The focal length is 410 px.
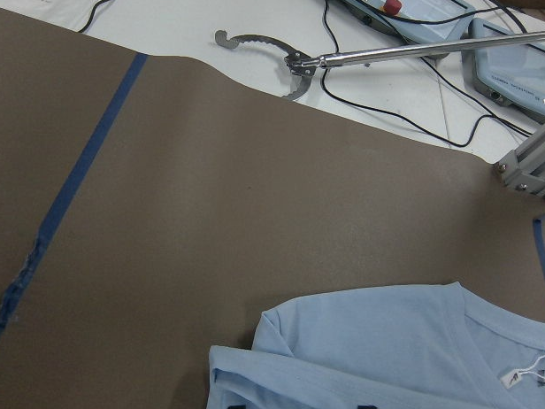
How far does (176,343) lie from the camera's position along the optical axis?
247 millimetres

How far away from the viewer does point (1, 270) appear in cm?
24.2

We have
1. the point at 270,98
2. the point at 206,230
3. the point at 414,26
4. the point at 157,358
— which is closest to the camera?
the point at 157,358

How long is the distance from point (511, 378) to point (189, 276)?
24.3 centimetres

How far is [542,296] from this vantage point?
0.350m

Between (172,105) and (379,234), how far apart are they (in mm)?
205

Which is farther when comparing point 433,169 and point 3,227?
point 433,169

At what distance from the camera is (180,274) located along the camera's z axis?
271 mm

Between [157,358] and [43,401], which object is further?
[157,358]

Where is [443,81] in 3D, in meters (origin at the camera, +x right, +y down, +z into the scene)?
(0.292, -0.211, 0.703)

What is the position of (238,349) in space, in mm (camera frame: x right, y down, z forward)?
(-20, 83, 236)

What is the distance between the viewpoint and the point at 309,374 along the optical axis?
0.241 meters

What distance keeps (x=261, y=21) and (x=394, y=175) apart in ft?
1.292

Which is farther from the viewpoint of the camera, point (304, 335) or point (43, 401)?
point (304, 335)

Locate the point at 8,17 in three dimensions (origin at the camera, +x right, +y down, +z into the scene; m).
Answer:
(-0.229, -0.163, 0.356)

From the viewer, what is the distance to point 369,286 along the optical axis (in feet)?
1.008

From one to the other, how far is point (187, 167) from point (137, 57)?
12.9 centimetres

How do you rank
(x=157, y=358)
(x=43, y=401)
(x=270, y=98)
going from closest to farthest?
(x=43, y=401) → (x=157, y=358) → (x=270, y=98)

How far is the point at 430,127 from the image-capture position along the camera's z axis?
2.035 ft

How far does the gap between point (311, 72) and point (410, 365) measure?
42.1 cm

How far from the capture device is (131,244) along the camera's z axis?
0.273 meters

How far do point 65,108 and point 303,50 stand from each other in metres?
0.409

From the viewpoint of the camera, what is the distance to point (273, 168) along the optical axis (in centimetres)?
34.5
